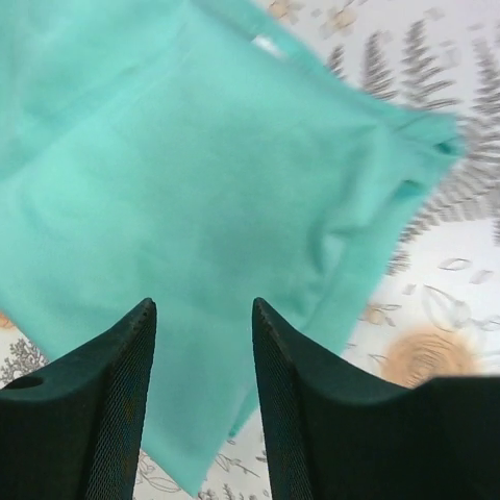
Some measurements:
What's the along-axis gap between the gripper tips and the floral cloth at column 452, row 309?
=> 1.2 inches
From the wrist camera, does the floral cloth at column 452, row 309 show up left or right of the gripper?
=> Right
